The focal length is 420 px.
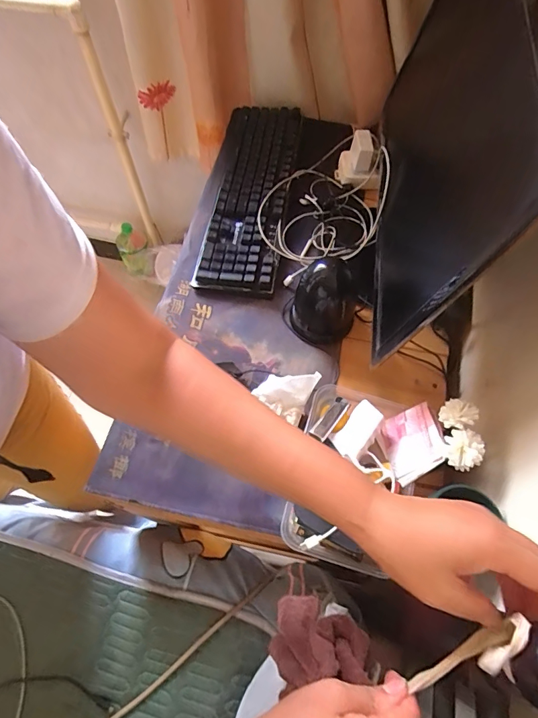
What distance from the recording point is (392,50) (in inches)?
26.71

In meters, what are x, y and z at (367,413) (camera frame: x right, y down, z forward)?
(0.127, 0.070, 0.540)

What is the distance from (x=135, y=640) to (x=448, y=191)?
1021mm

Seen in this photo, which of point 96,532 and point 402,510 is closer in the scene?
point 402,510

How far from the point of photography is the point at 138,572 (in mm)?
647

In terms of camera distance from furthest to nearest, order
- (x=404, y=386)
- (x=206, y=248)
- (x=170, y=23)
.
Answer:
1. (x=170, y=23)
2. (x=206, y=248)
3. (x=404, y=386)

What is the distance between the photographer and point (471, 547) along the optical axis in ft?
0.89

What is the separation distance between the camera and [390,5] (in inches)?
24.65

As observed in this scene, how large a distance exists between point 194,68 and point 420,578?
91.3cm

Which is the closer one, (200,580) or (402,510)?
(402,510)

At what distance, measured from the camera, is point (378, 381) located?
0.61m

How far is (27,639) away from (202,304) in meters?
0.56

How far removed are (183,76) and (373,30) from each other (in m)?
0.37

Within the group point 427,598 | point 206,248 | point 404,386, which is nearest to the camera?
point 427,598

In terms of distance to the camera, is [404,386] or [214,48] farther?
[214,48]

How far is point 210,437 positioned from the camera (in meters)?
0.33

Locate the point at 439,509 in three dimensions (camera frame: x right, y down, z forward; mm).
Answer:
(119, 105, 293)

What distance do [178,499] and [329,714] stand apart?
30.4cm

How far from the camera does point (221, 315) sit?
65.0 cm

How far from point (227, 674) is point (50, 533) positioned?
34.8 cm

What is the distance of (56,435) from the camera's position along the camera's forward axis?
606mm

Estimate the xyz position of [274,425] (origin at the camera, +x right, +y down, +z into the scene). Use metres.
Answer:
(0.004, 0.052, 0.328)

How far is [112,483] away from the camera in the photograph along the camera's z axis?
1.745 feet
